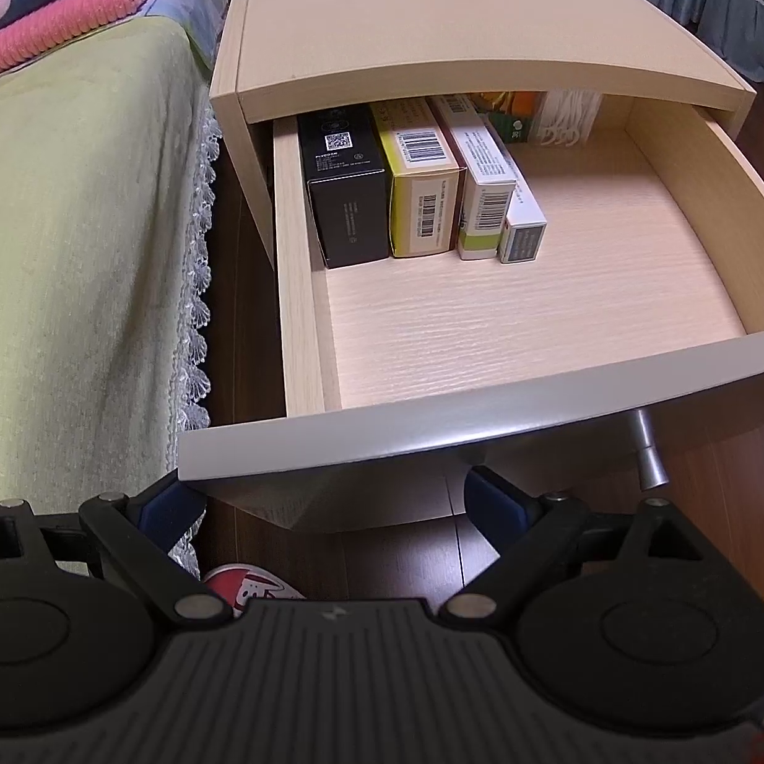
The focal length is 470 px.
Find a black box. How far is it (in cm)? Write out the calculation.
Pixel: (343, 176)
Endpoints: (308, 193), (390, 177)
Size in pixels = sqrt((390 - 308)**2 + (193 - 177)**2) = 84 px
Physical size ~ 4.4 cm
Depth = focal length * physical size / size in pixels = 470 * 4.4 / 84 = 24.6 cm
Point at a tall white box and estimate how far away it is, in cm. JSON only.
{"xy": [483, 189], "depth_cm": 23.6}
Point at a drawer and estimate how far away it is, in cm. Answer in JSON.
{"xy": [460, 416], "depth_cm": 11.3}
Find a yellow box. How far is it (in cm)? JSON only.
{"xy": [418, 182], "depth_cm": 23.7}
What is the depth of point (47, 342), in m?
0.272
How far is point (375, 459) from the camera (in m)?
0.115
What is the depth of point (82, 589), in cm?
6.0
